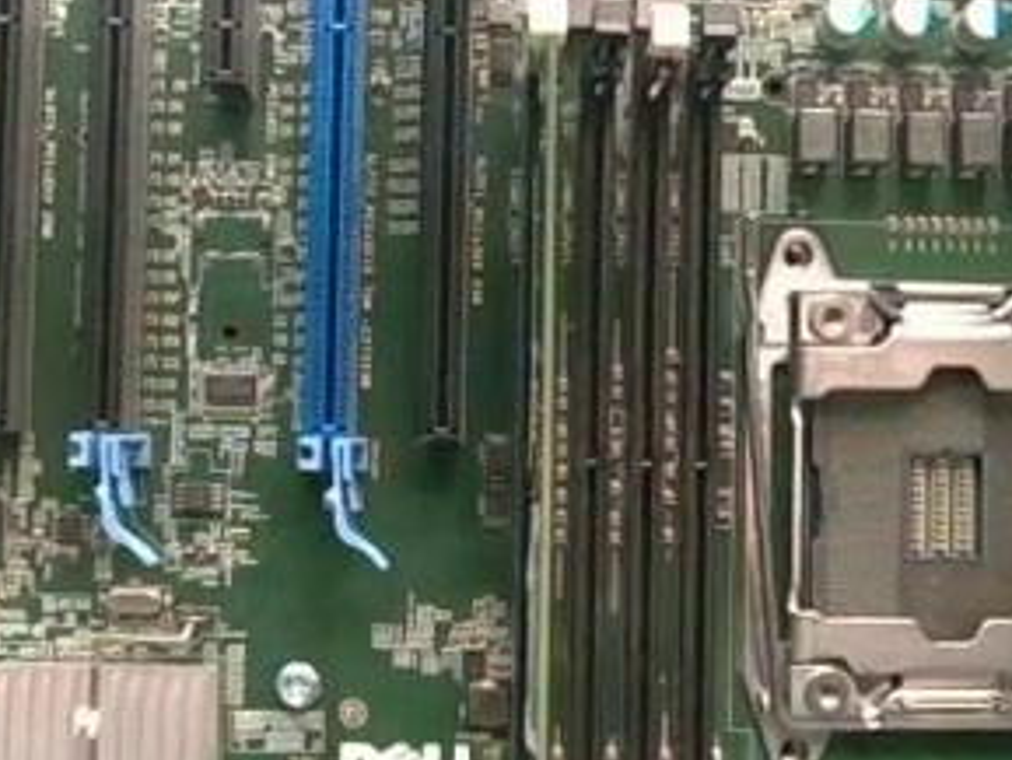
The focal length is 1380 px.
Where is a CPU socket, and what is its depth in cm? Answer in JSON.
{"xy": [926, 523], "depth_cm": 26.6}
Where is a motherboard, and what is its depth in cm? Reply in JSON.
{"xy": [523, 330], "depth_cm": 26.5}
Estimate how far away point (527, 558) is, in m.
0.26
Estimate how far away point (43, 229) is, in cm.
26.3
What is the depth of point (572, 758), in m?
0.26
